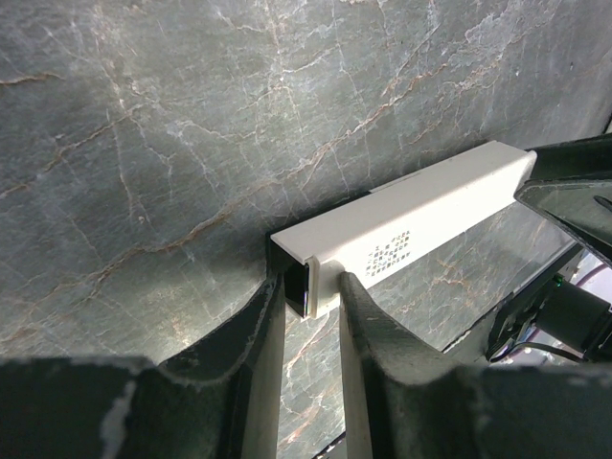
- camera depth of point (469, 261) (centimeters): 29
- point (71, 100) depth value (centimeters): 9
- point (249, 329) / point (300, 65) distance (centimeters): 8
- point (300, 65) z-depth (centimeters): 12
- camera range to point (533, 181) (centimeters): 21
- point (85, 343) to point (249, 329) depth separation (centimeters): 3
- point (188, 282) z distance from camera (centimeters): 14
- straight-line distance point (188, 282) to point (533, 181) (centimeters): 18
